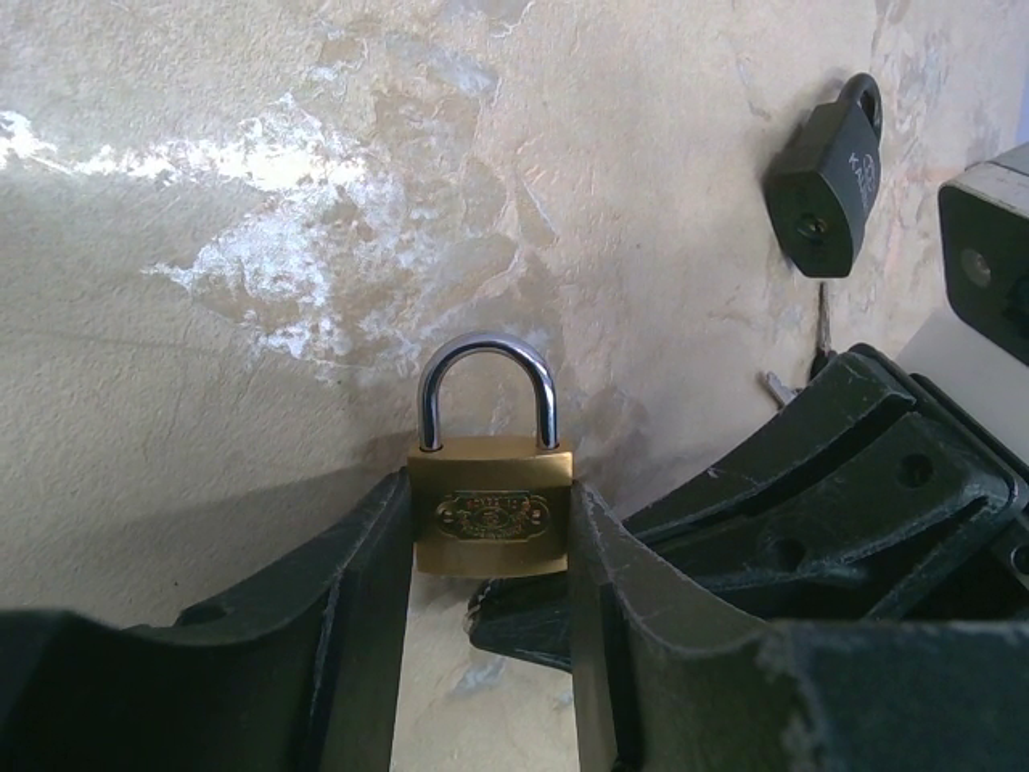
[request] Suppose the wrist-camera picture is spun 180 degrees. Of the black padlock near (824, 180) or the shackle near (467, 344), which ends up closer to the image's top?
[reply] the shackle
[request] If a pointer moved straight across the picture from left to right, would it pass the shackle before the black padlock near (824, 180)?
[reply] yes
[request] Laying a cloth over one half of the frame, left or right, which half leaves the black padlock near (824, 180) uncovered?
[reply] left
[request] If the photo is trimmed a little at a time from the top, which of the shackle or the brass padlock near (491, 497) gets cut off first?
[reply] the shackle
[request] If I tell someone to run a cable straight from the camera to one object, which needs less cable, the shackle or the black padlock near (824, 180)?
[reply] the shackle
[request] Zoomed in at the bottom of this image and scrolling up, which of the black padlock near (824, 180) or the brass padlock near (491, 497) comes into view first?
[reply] the brass padlock
